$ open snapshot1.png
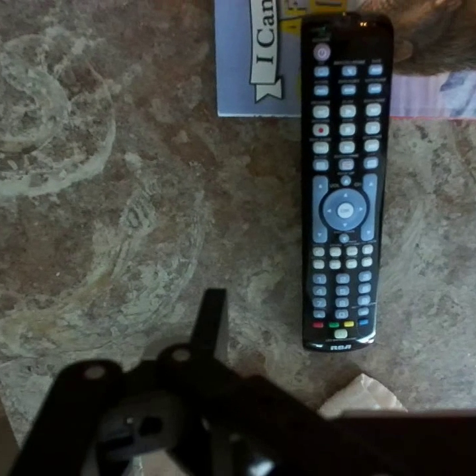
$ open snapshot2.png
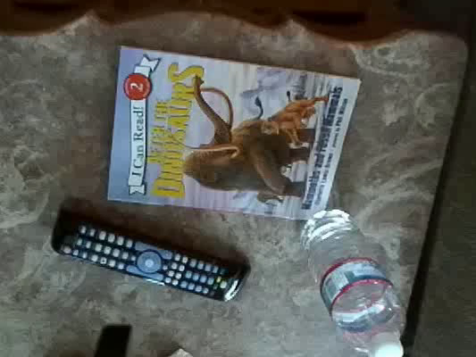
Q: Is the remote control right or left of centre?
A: left
